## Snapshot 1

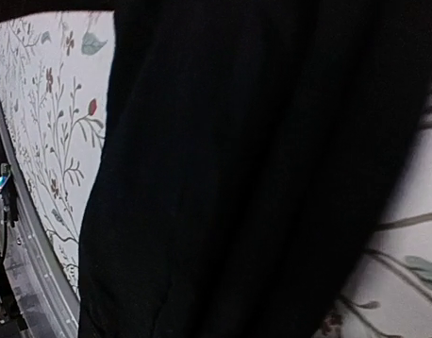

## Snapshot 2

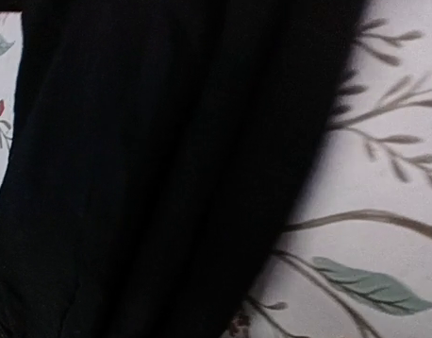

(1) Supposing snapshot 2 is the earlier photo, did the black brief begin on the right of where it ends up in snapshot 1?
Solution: No
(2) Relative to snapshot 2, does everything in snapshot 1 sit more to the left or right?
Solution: Right
